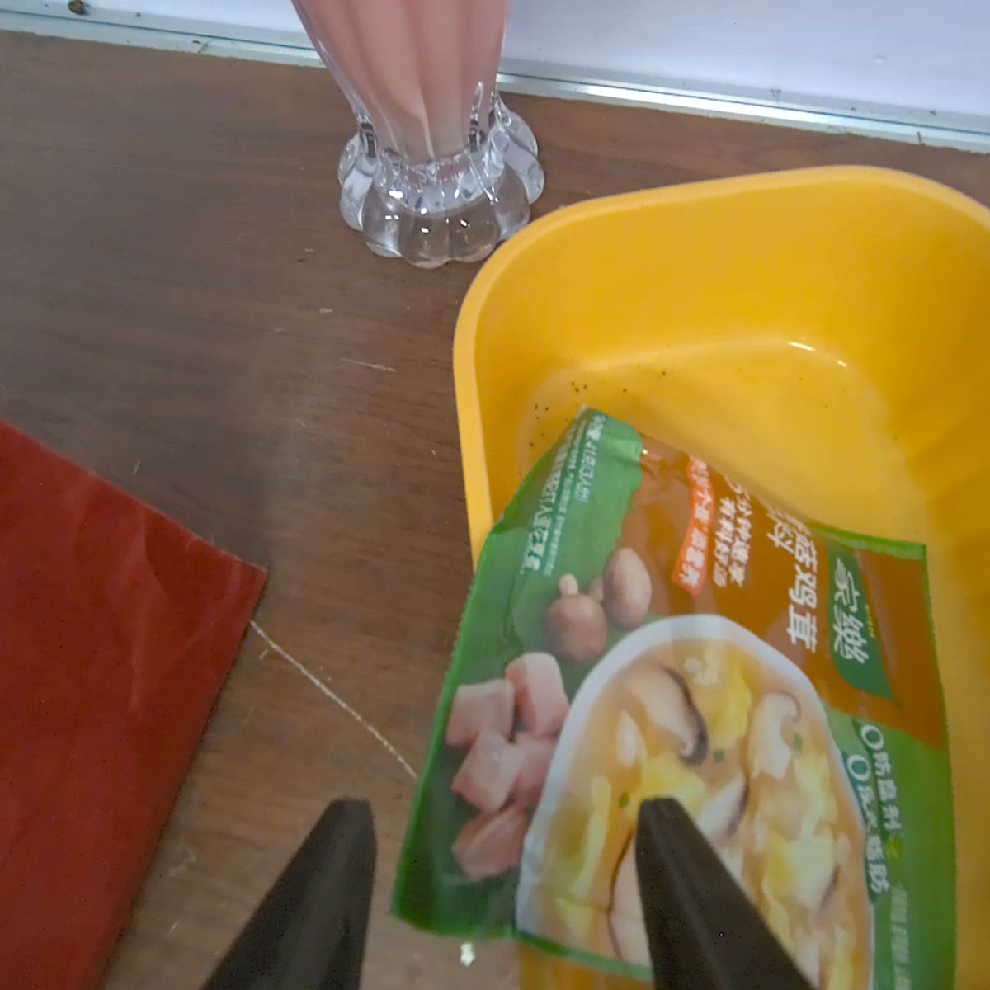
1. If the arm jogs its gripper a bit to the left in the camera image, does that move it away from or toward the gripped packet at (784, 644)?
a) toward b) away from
b)
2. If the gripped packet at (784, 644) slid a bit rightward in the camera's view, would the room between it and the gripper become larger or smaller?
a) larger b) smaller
a)
